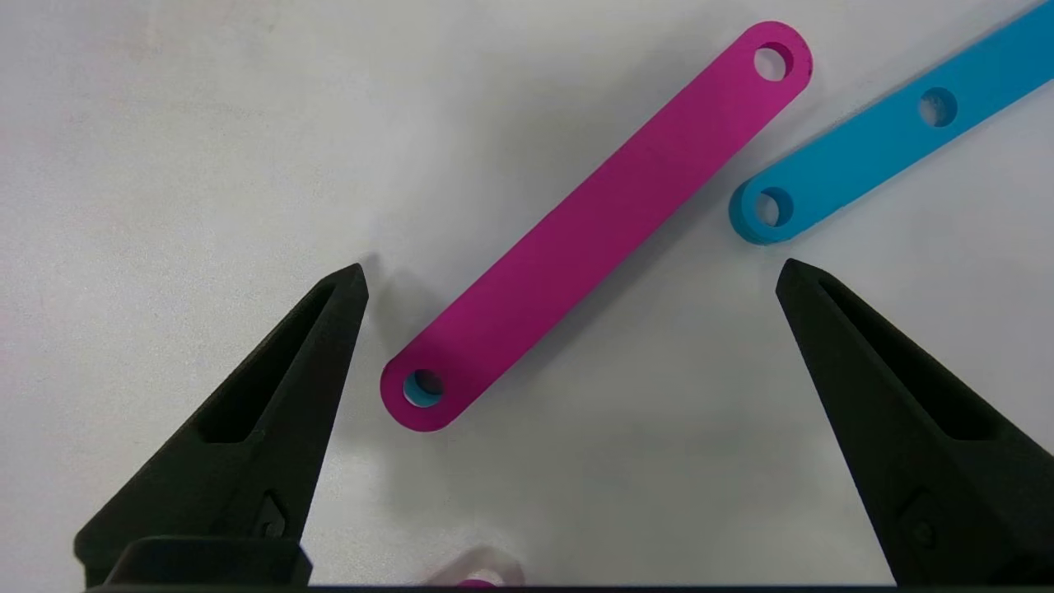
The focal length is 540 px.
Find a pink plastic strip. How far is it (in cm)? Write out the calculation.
Pixel: (554, 266)
Edge pixels: (393, 417), (800, 36)
Size in the image = √((800 − 393)² + (417 − 36)²) = 558 px
Physical size ≈ 13.2 cm
Depth = focal length × physical size / size in the image = 540 × 13.2 / 558 = 12.8 cm
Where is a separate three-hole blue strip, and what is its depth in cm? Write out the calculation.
Pixel: (876, 145)
Edge pixels: (883, 98), (920, 159)
Size in the image = √((920 − 883)² + (159 − 98)²) = 71 px
Physical size ≈ 1.8 cm
Depth = focal length × physical size / size in the image = 540 × 1.8 / 71 = 13.7 cm
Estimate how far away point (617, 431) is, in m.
0.14
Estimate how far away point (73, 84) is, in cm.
13.1
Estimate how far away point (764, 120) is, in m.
0.13
